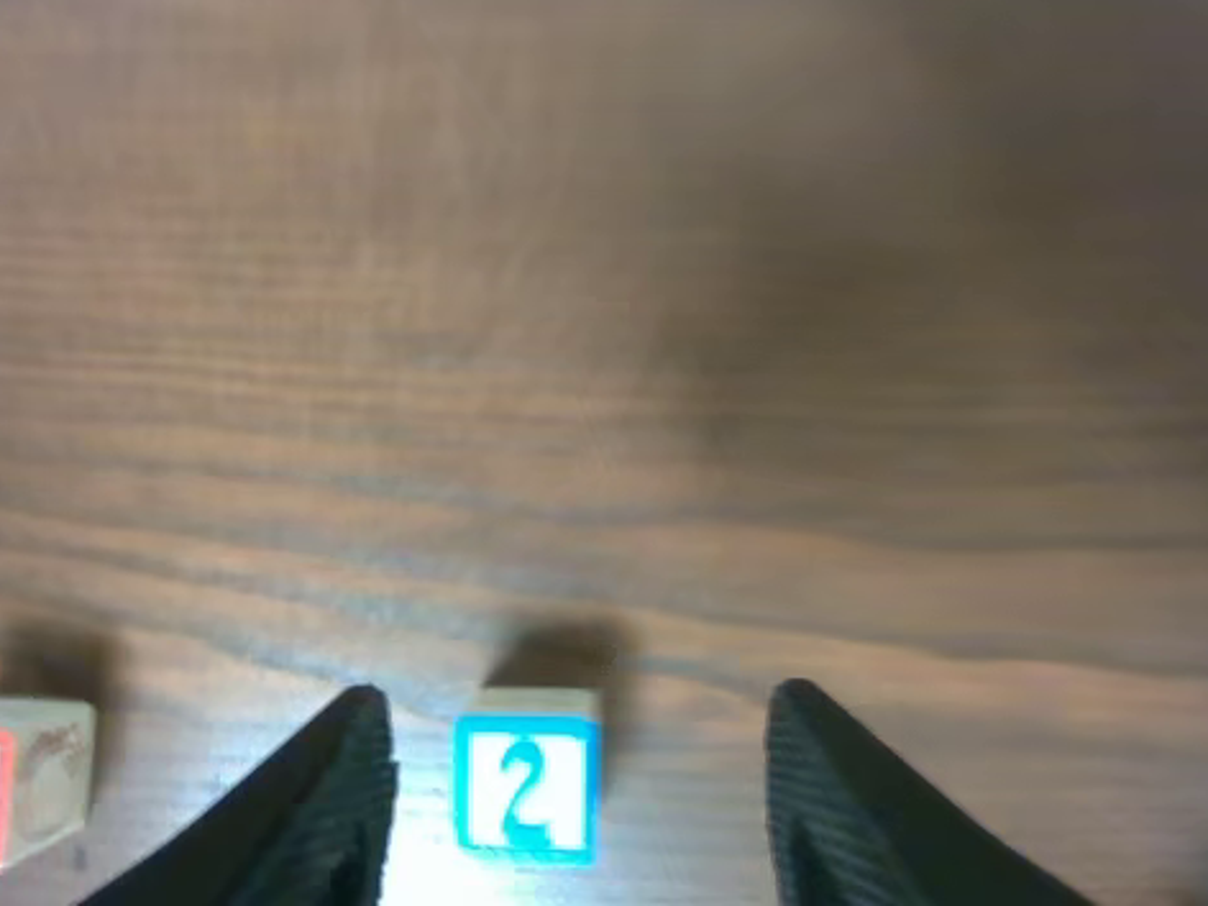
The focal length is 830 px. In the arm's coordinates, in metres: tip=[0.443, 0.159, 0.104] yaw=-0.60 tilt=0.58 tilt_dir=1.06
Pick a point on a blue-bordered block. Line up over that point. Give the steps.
Blue-bordered block: pixel (528, 735)
Where the gripper would land: (598, 651)
Gap right in the picture ≈ -0.013 m
Gap up in the picture ≈ -0.014 m
Picture right, in the arm's axes = (cos(yaw), sin(yaw)) = (cos(-0.60), sin(-0.60)) = (0.825, -0.565)
Picture up, in the arm's axes = (-sin(yaw), cos(yaw)) = (0.565, 0.825)
Move = gap right × picture right + gap up × picture up = -0.013 × (0.825, -0.565) + (-0.014) × (0.565, 0.825) = (-0.019, -0.004) m
Goal = tip + move = (0.443, 0.159) + (-0.019, -0.004) = (0.424, 0.155) m
Length of the move = √((-0.019)² + (-0.004)²) = 0.019 m
Lined up before the move (within 0.02 m)? 0.019 < 0.02, so yes
